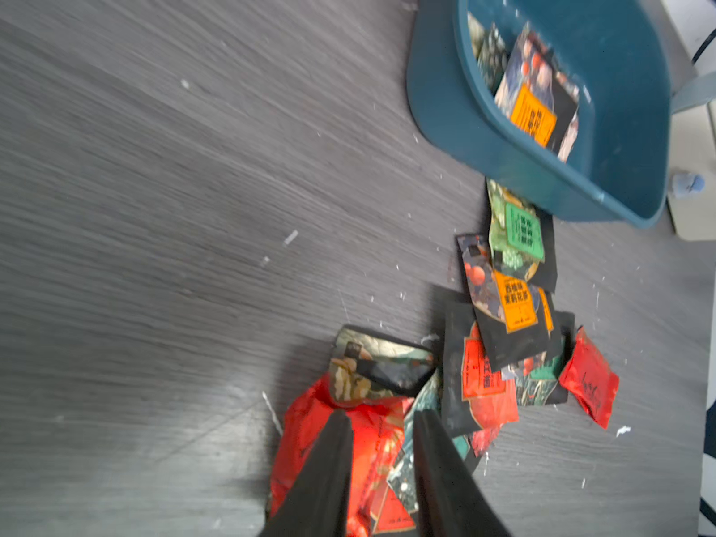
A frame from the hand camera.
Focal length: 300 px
1. In gripper coordinates, how is the orange label seen at (532,116) offset from the fingertips in mm? A rough figure will do.
112 millimetres right, 77 millimetres up, 171 millimetres forward
2. In gripper coordinates, how is the green label seen at (523,224) offset from the fingertips in mm? A rough figure will do.
122 millimetres right, 1 millimetre up, 170 millimetres forward
3. Along the gripper's forward direction, how far do the fingertips have left to the red sachet seen at (589,379) in mm? A rough figure will do.
144 millimetres
4. how much to nudge the hand left or right for the red sachet seen at (589,379)
I need it in mm. A rough figure will do.
203 millimetres right
